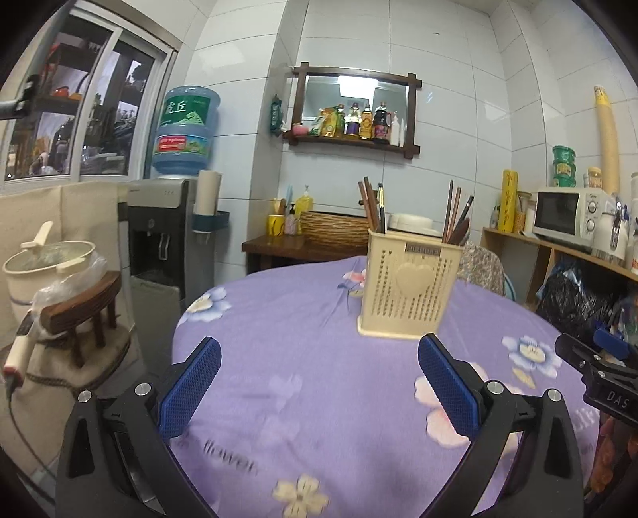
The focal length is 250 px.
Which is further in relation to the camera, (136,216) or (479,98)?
(479,98)

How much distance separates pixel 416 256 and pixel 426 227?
0.62 m

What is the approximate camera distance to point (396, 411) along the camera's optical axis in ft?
0.69

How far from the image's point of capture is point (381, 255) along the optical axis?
0.33 metres

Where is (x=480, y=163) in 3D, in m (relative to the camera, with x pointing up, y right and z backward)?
(0.639, 0.992, -1.177)

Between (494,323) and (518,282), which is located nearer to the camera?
(494,323)

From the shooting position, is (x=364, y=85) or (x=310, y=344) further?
(x=364, y=85)

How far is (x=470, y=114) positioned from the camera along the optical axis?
1098mm

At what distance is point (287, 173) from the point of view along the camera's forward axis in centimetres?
133.8

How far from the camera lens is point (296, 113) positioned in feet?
4.00

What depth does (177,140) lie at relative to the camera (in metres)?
0.73

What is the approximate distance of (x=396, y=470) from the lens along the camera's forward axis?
0.455 feet

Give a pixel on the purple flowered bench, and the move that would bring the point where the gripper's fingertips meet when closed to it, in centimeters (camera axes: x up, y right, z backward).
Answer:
(303, 327), offset (-5.7, -2.4, -23.6)

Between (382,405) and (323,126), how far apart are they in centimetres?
131.5

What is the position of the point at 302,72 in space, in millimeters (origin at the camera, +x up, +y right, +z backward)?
(1178, -105, -1134)

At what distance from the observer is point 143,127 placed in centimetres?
76.6

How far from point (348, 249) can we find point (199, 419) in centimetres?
88.3

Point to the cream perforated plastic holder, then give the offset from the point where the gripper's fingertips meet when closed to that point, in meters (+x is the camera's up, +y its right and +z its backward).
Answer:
(409, 285), offset (0.009, 0.127, -0.200)

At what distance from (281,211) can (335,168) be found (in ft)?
1.28
